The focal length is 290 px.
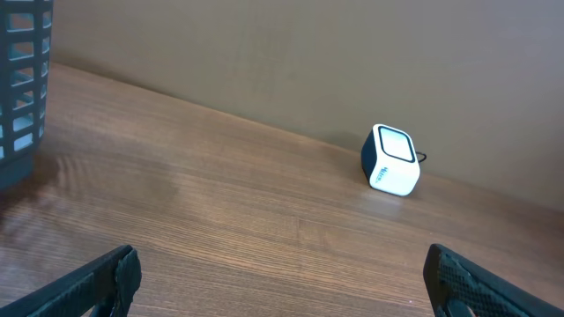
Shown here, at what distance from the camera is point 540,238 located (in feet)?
1.892

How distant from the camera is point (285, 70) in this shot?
0.576 metres

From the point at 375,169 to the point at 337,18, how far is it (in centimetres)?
28.7

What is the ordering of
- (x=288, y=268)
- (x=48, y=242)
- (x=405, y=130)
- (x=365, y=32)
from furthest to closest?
(x=405, y=130) → (x=365, y=32) → (x=288, y=268) → (x=48, y=242)

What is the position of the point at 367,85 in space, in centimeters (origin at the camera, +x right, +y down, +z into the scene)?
(17.7, -15.2, 59.0)

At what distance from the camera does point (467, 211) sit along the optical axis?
1.883 feet

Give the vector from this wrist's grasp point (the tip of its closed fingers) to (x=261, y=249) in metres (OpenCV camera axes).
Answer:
(-0.023, 0.069, 0.229)

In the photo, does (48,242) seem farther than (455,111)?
No

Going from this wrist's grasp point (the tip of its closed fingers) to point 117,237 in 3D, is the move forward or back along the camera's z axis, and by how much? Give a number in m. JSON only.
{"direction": "forward", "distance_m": 0.183}

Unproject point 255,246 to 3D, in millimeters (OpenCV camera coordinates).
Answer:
(-31, 99, 325)

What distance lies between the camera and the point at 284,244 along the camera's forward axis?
0.342 m

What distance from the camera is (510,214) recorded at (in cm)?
63.2

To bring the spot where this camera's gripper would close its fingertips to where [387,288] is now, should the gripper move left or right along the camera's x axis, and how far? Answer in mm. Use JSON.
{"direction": "right", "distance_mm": 124}

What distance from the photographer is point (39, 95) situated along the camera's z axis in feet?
0.878

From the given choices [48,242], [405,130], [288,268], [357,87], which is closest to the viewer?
[48,242]

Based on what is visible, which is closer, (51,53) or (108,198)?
(108,198)

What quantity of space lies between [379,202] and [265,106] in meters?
0.303

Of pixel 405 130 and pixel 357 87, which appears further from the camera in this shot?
pixel 405 130

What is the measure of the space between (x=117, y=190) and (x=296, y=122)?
394 mm

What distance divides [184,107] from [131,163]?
217 millimetres

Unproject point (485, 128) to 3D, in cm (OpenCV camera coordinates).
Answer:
(45.4, -7.0, 63.5)

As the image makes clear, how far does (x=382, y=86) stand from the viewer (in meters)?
0.591

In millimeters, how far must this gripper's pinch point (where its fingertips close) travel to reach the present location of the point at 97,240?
250

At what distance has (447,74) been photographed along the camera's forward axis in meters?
0.577

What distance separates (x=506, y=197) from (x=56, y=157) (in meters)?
0.913

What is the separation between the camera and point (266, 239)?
34.0 cm
